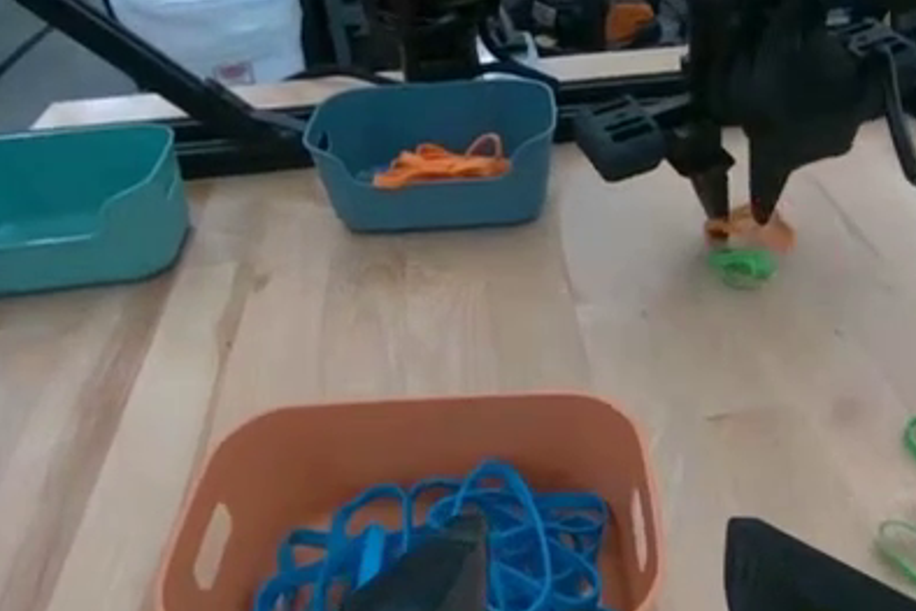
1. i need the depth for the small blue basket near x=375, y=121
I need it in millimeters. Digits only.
520
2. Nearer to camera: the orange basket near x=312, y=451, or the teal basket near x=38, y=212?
orange basket
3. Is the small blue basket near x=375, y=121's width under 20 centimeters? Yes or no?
Yes
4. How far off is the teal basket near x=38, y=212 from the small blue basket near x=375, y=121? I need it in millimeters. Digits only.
233
